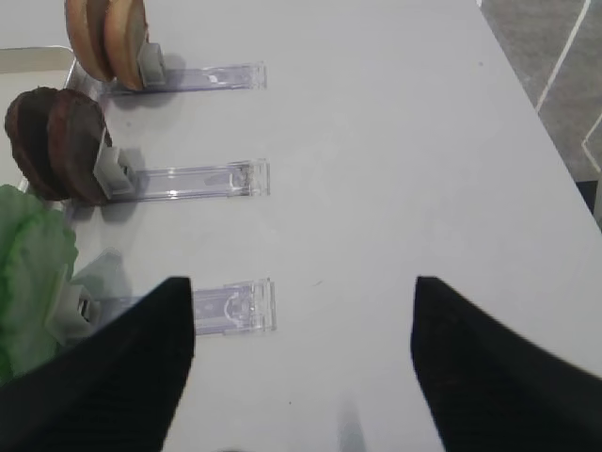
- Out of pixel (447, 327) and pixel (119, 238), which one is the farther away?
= pixel (119, 238)
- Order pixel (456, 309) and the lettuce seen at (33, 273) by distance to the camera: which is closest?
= pixel (456, 309)
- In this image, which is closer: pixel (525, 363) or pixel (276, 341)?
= pixel (525, 363)
